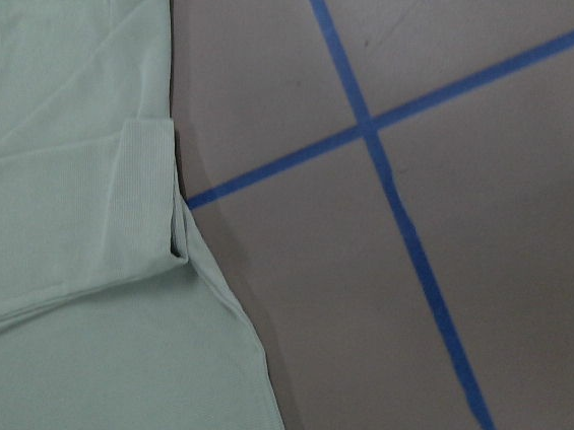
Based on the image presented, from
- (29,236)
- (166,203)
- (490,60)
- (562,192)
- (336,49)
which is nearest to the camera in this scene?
(562,192)

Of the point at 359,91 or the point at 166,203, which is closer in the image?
the point at 359,91

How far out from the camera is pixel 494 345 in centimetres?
28.2

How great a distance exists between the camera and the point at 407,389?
29.5cm

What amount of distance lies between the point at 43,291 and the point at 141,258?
0.099 m

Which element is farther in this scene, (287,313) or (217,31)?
(217,31)

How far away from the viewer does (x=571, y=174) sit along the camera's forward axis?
279 millimetres

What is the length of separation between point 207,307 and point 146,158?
12.5 centimetres

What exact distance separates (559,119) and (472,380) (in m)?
0.167

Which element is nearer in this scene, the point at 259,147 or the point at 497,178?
the point at 497,178

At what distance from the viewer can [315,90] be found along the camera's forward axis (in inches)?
13.24

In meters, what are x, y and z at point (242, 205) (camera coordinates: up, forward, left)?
(0.007, 0.346, 0.033)

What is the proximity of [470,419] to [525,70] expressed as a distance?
0.713ft

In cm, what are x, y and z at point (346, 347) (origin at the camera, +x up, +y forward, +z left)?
(-8.8, 31.0, -4.0)

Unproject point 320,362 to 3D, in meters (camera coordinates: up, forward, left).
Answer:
(-0.099, 0.315, -0.022)

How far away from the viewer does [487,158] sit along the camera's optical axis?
0.295 m

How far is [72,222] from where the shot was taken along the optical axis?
38.9cm

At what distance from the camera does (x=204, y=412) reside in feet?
1.098

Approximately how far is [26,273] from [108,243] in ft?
0.289

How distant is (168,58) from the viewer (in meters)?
0.377

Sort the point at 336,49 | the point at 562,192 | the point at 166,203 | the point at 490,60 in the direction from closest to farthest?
1. the point at 562,192
2. the point at 490,60
3. the point at 336,49
4. the point at 166,203

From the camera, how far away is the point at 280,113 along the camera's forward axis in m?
0.343

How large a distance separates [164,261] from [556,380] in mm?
271
